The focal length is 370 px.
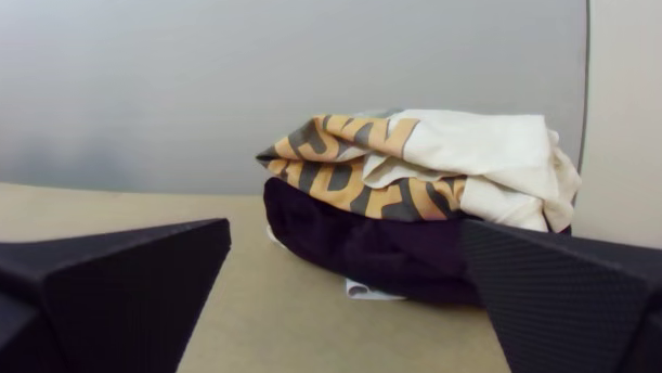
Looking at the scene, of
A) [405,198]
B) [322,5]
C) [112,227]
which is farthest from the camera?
[322,5]

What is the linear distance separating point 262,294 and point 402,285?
0.129 meters

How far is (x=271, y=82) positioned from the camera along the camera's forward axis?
0.640 metres

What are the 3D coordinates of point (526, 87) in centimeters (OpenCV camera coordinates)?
(38.6, -18.7, 64.6)

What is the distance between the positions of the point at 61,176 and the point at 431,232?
31.77 inches

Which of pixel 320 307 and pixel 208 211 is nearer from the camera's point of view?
pixel 320 307

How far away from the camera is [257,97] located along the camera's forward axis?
64.8cm

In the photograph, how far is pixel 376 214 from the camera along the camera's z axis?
0.334m

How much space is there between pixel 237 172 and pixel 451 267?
503mm

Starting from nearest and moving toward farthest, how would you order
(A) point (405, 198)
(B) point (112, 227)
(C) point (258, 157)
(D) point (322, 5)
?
(A) point (405, 198) < (C) point (258, 157) < (B) point (112, 227) < (D) point (322, 5)

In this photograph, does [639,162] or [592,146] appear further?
[592,146]

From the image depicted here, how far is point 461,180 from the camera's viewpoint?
0.957 ft

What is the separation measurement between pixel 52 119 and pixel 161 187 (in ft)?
1.043

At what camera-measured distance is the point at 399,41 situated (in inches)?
24.28

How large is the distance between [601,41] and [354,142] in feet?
2.065

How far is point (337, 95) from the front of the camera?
650mm

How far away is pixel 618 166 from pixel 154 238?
0.796 m

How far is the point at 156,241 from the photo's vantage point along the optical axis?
2.77 inches

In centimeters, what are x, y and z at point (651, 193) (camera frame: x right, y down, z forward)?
(57.9, 3.8, 49.2)

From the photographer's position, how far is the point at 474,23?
60.4 centimetres

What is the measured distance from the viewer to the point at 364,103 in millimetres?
655

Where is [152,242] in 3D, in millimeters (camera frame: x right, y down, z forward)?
(-36, 12, 69)

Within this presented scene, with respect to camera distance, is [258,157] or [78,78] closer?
[258,157]
